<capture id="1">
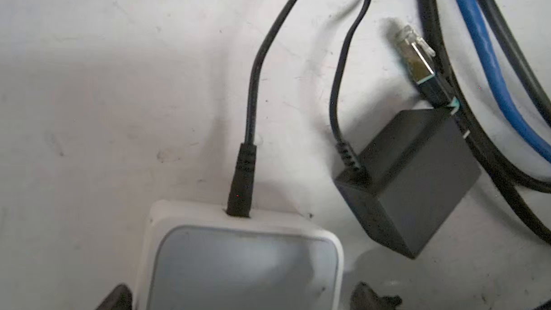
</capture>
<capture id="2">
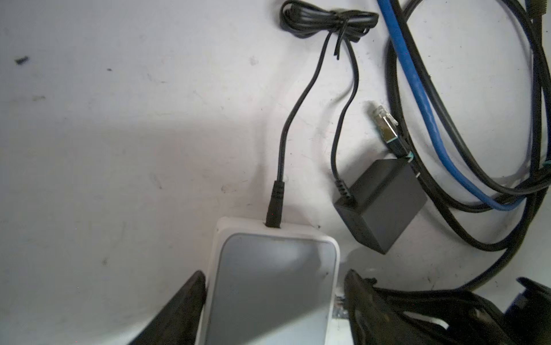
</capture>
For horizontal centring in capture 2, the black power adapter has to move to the left.
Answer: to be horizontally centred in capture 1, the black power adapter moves left.
